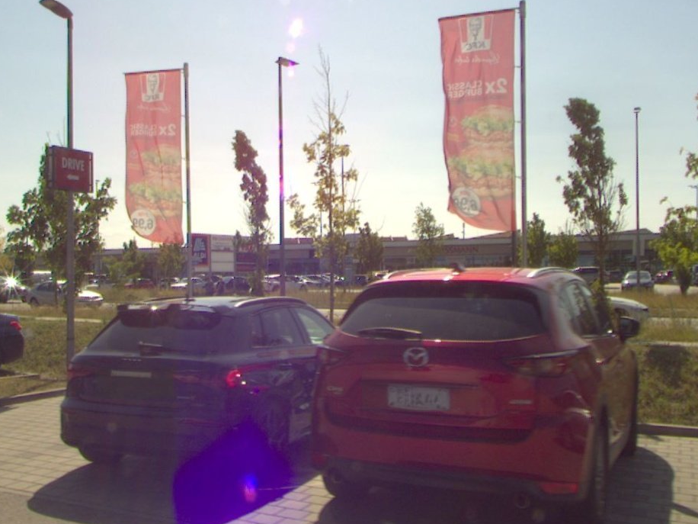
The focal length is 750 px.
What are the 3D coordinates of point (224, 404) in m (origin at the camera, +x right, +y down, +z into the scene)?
(-0.92, 1.00, 5.38)

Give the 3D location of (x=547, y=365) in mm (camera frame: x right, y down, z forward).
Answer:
(1101, 564, 4364)

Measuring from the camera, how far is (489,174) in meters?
14.5

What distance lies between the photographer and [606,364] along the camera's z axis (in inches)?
199

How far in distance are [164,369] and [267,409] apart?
882 millimetres

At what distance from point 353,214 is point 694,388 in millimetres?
7030

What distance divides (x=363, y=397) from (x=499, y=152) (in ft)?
34.7

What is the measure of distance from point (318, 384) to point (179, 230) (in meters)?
13.1

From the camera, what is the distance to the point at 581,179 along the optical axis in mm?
21841

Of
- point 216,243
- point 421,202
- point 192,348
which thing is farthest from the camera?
point 216,243

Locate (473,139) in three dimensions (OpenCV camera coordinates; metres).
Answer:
(2.30, -2.21, 14.56)

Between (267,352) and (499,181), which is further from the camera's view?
(499,181)

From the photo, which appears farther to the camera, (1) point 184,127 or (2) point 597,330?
(1) point 184,127

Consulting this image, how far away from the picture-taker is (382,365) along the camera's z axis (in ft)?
14.9

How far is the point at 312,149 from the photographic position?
14107 millimetres

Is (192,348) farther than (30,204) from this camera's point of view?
No

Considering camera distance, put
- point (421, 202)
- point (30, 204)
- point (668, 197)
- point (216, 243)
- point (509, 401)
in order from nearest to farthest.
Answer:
point (509, 401) < point (668, 197) < point (30, 204) < point (421, 202) < point (216, 243)

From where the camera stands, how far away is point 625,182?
828 inches

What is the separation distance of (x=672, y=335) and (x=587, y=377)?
16375 mm

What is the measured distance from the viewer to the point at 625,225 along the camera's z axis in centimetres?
2096

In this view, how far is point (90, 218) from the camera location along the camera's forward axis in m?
17.0

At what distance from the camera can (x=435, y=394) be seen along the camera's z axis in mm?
4479

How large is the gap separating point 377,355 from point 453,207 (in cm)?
1012
